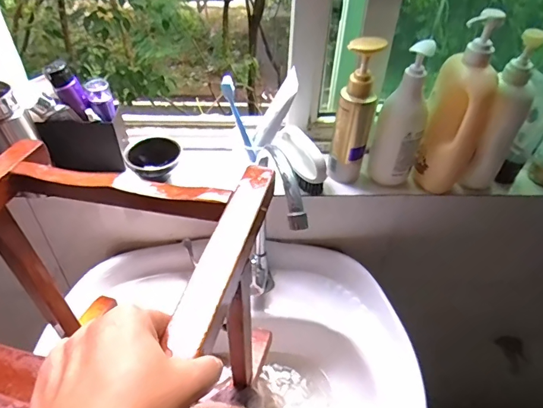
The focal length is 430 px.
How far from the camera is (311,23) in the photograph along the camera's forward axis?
24.70 inches

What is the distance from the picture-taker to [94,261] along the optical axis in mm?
768

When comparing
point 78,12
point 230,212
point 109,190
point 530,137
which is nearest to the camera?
point 230,212

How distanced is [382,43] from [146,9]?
6.323ft

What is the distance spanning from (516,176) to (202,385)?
26.71 inches

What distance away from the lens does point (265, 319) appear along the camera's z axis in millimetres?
685

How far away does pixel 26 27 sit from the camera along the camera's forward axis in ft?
7.676

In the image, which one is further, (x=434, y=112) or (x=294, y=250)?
(x=294, y=250)

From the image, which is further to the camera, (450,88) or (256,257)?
(256,257)

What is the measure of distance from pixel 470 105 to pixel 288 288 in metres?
0.396

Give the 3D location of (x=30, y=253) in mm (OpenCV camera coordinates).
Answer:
(-283, 58, 501)

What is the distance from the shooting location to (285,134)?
717 millimetres

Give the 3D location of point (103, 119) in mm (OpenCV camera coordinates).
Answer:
(-251, -126, 639)

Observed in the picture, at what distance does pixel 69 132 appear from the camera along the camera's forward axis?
703 millimetres

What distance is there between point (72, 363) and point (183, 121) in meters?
0.618

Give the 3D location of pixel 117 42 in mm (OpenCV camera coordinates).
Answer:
(-832, -874, 2312)

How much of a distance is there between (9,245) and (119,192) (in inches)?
6.43

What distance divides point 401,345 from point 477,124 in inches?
13.48

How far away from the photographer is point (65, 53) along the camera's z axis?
7.886ft

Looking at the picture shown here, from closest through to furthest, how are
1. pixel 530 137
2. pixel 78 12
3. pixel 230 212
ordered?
pixel 230 212
pixel 530 137
pixel 78 12

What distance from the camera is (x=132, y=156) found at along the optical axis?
670mm

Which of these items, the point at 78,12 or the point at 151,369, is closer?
the point at 151,369

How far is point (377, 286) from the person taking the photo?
698mm
